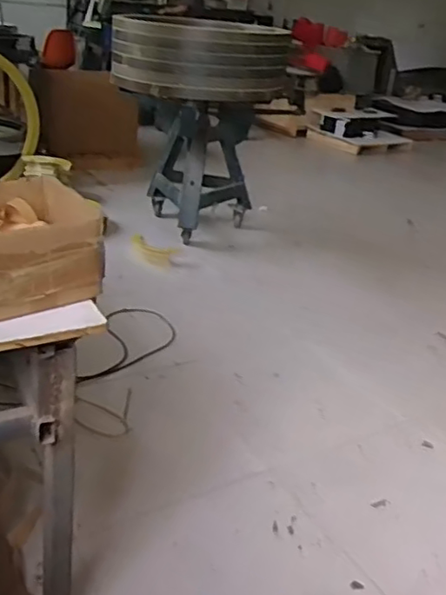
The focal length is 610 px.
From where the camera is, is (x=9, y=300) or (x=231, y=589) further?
(x=231, y=589)

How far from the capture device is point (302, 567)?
1.54 metres

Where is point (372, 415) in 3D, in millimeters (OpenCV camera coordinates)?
(505, 400, 2119)

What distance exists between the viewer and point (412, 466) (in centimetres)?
188.7

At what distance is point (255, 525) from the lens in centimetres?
164.9

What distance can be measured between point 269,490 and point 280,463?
0.405 feet

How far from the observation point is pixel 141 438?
1.93 metres

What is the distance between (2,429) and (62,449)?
0.384 ft

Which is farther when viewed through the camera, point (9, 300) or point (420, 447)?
point (420, 447)

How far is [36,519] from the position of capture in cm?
156.0

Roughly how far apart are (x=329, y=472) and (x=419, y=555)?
1.047 feet

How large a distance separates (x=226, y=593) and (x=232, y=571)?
0.07 m

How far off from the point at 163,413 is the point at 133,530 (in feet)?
1.77

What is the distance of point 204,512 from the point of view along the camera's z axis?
1.68 m

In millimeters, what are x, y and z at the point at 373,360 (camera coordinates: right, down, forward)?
(618, 261, 2571)

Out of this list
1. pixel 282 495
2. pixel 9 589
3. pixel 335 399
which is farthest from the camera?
pixel 335 399

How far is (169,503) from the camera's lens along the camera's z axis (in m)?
1.70

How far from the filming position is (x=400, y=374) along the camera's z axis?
8.033 ft

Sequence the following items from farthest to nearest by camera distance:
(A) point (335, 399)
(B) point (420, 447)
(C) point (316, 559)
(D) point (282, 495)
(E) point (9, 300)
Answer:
(A) point (335, 399), (B) point (420, 447), (D) point (282, 495), (C) point (316, 559), (E) point (9, 300)

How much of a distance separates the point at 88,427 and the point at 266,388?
675 mm

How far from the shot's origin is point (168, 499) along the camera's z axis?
1713 millimetres

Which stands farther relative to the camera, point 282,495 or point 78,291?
point 282,495

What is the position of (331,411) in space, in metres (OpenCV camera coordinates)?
(0.369, 0.389, 2.127)
